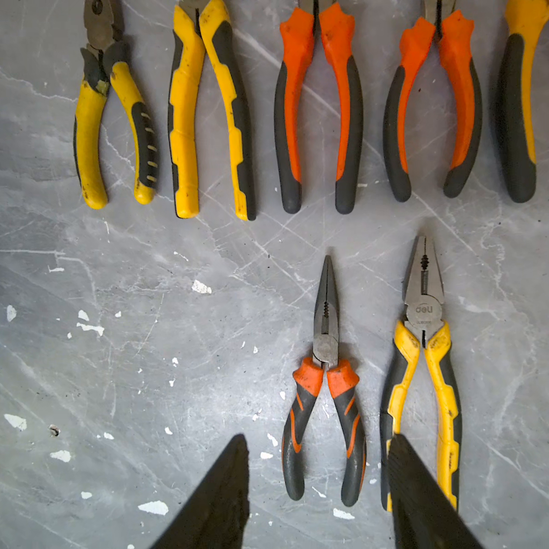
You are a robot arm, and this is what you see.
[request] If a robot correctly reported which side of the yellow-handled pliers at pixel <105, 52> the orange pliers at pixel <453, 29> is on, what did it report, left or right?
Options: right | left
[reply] right
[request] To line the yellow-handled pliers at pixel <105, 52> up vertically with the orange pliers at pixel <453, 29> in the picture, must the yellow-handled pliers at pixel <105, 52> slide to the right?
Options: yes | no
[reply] yes
